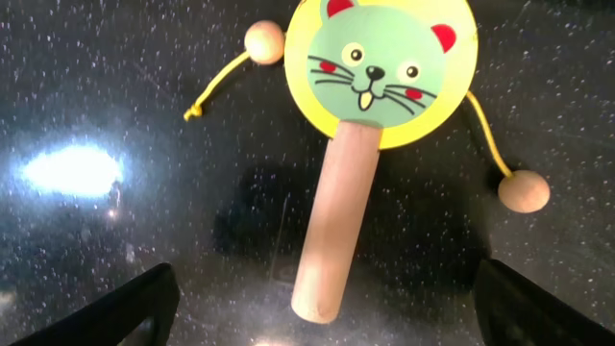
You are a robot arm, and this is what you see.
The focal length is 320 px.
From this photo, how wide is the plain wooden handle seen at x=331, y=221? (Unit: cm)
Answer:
1.4 cm
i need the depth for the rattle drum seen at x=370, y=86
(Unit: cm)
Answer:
8.1 cm
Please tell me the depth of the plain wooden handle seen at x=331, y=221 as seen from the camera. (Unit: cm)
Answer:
8.5 cm
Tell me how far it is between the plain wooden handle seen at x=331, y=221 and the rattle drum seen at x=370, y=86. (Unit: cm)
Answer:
3.7 cm
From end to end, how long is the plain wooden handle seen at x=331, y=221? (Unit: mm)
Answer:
57 mm
